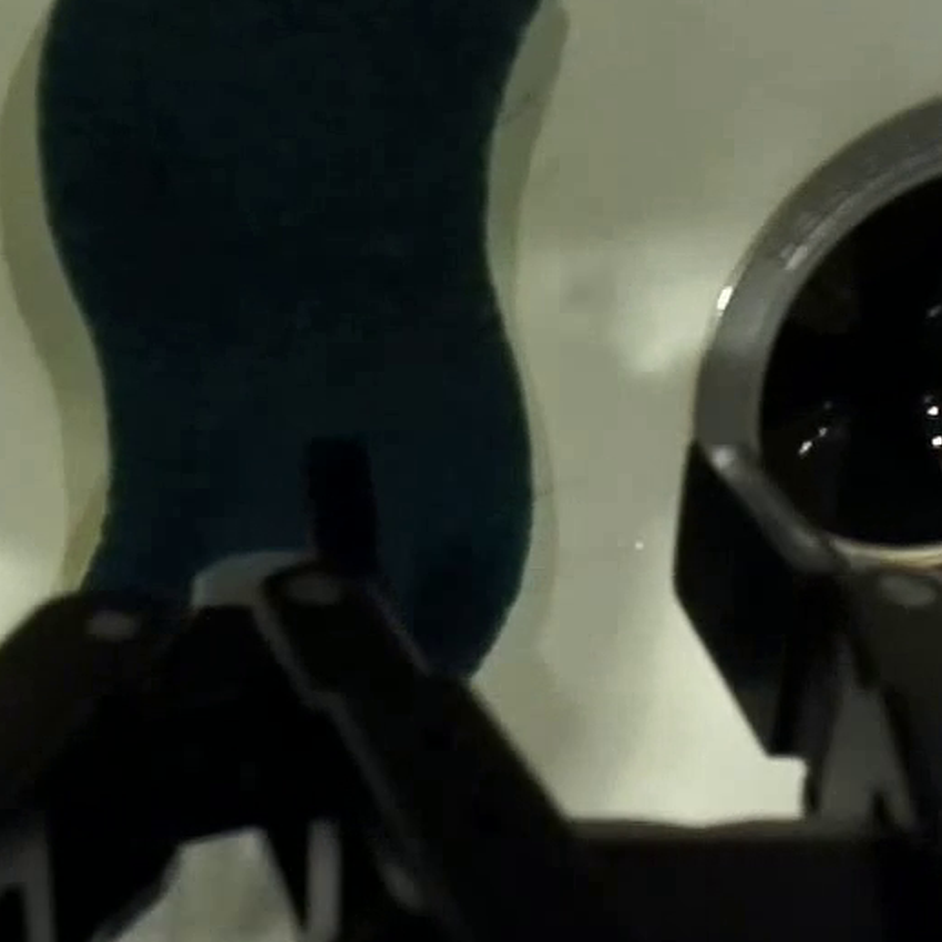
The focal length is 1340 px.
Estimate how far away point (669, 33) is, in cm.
21.6
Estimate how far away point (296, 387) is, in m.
0.220
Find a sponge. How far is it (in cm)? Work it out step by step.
Position in the image: (272, 64)
Opposite edges: (70, 284), (494, 299)
Size in the image = sqrt((494 - 70)**2 + (299 - 284)**2) = 424 px
True size ~ 6.8 cm
Depth = focal length * true size / size in the image = 1340 * 6.8 / 424 = 21.5 cm
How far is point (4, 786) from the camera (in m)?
0.098
